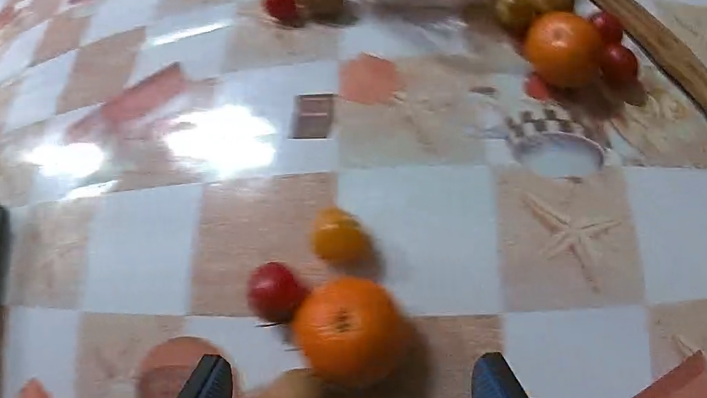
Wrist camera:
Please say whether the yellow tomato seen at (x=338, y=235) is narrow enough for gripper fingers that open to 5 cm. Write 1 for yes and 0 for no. 1
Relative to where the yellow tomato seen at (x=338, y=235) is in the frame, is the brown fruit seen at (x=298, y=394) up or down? Down
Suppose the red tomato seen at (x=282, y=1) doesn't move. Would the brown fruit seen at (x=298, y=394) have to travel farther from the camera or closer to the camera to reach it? Farther
